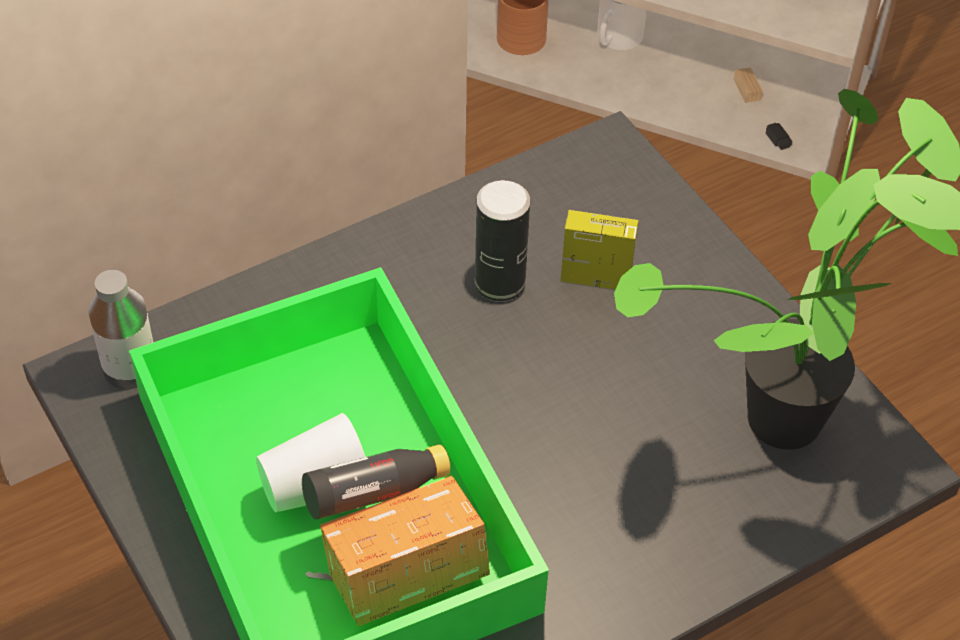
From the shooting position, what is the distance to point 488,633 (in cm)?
154.2

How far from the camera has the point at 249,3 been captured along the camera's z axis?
6.711 feet

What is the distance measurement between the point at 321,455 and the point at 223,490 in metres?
0.120

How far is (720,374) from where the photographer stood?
173.4 centimetres

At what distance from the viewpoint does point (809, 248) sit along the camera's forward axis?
274.7cm

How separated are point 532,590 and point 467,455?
150 millimetres

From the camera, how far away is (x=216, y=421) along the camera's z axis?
1683 millimetres

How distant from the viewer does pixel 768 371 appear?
1.620m

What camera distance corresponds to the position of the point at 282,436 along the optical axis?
167.3 centimetres

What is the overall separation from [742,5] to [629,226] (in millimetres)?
1066

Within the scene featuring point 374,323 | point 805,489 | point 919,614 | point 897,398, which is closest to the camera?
point 805,489

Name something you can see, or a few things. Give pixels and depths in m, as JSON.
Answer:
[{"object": "can", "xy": [501, 240], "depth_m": 1.709}, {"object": "box", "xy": [405, 550], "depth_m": 1.500}]

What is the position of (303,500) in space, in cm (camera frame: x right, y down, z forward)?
(-16.2, 16.6, 158.1)

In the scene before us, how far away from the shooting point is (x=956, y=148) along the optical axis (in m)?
1.479

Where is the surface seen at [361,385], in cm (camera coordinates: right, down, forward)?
(-11.8, 6.5, 171.4)

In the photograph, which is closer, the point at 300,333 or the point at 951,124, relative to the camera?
the point at 300,333

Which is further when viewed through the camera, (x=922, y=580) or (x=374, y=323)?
(x=922, y=580)

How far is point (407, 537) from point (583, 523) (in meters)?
0.194
